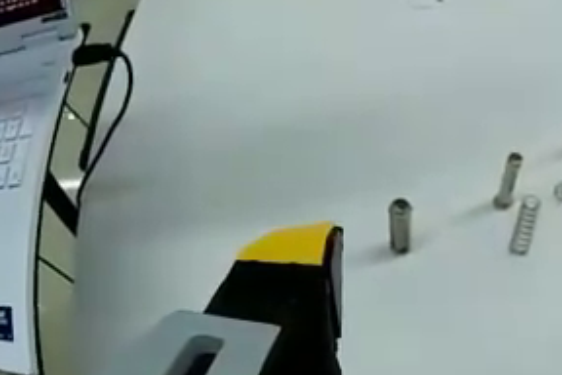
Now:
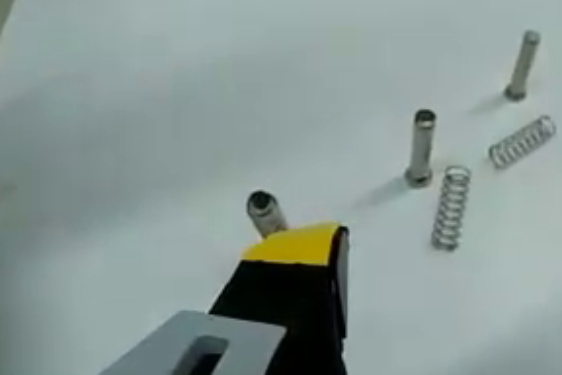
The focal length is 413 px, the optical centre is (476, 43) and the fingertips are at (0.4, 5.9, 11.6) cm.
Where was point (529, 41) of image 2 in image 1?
out of view
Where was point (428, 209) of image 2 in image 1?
[507, 228]
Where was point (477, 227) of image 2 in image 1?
[541, 245]
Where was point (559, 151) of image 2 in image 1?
out of view
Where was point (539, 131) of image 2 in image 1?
out of view
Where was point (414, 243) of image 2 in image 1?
[494, 253]
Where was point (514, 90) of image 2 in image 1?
out of view
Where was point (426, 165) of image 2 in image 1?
[510, 194]
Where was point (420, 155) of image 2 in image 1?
[507, 186]
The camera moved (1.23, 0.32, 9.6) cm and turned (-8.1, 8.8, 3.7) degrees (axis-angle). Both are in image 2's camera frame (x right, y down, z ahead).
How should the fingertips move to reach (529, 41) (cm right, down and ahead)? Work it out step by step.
Same point in image 1: out of view, so can't triangulate
Depth by eye ≈ 27.9 cm
Right of the camera = (x - centre x) · depth / focal length = (529 - 476) · 27.9 / 413 = 3.6 cm
Down from the camera = (y - centre y) · depth / focal length = (41 - 43) · 27.9 / 413 = -0.1 cm
From the fingertips = (right, down, depth) - fingertips = (3.6, -0.1, 27.9) - (0.4, 5.9, 11.6) = (3.2, -6.0, 16.3) cm
Would the fingertips close on that exact spot? no
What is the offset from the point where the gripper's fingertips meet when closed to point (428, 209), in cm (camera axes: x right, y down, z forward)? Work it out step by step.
Same point in image 1: (507, 228)
Lens distortion: too large to triangulate
Depth by eye ≈ 22.9 cm
Right of the camera ≈ -2.8 cm
Down from the camera ≈ 9.8 cm
From the fingertips = (right, down, depth) - fingertips = (-2.8, 9.8, 22.9) - (0.4, 5.9, 11.6) = (-3.2, 3.9, 11.3) cm
Would the fingertips close on that exact spot? no
